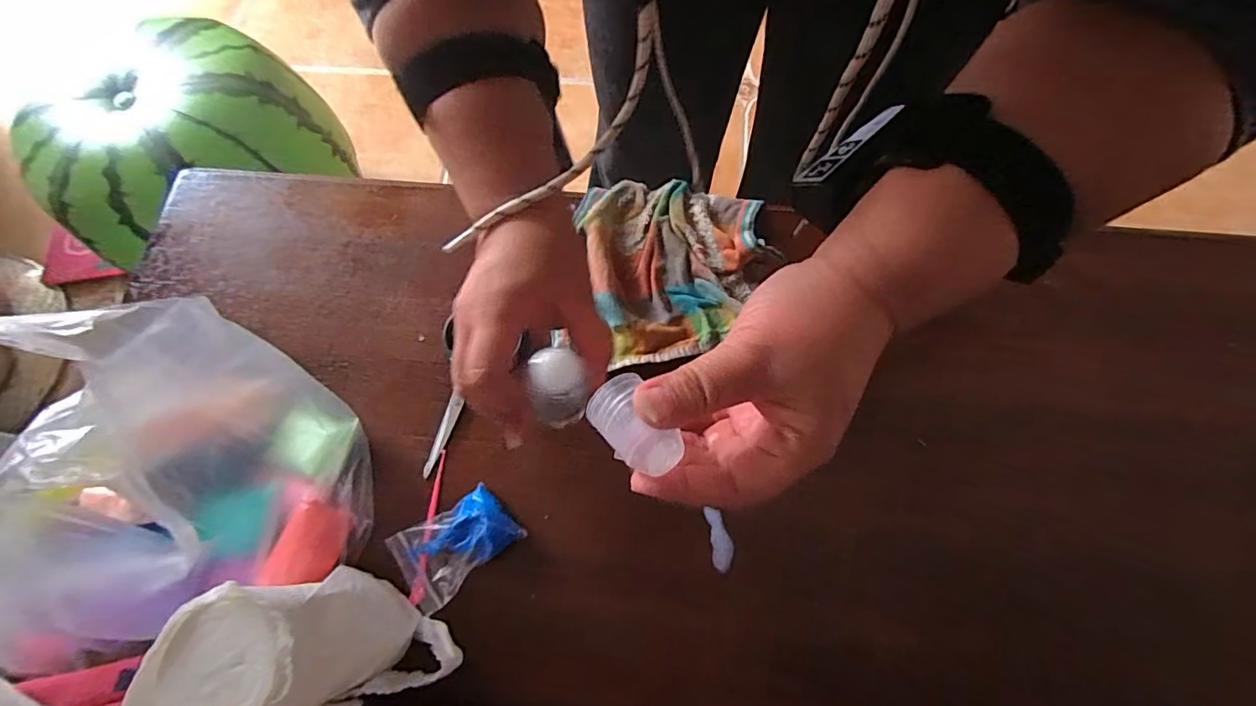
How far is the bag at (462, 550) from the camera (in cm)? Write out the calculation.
Edge pixels: (409, 597), (509, 512)
True size ≈ 8.9 cm
Size in the image = sqrt((509 - 409)^2 + (597 - 512)^2) = 131 px
Focal length ≈ 530 px
Distance = focal length * true size / size in the image = 530 * 8.9 / 131 = 36.0 cm
